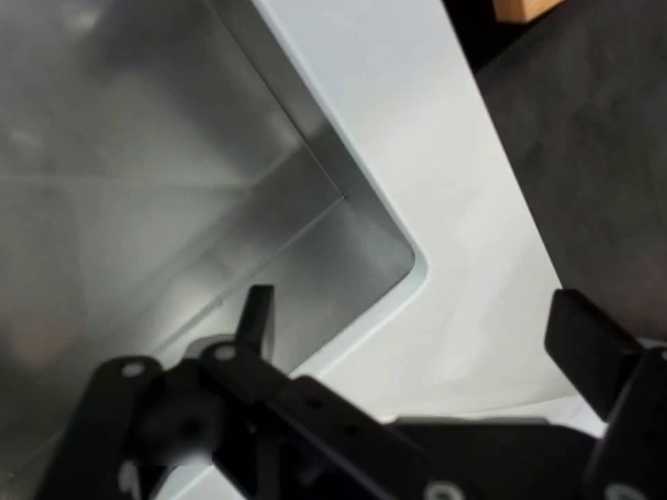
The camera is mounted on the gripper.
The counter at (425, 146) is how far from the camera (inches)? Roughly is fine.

Approx. 12 in.

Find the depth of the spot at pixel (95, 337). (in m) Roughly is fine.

Approx. 0.48 m.

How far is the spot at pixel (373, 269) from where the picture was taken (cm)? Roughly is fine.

Approx. 38 cm.

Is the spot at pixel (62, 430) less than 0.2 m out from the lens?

No.

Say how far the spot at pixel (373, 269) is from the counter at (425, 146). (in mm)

Approx. 110 mm.

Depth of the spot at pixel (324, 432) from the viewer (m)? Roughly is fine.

Approx. 0.08 m.

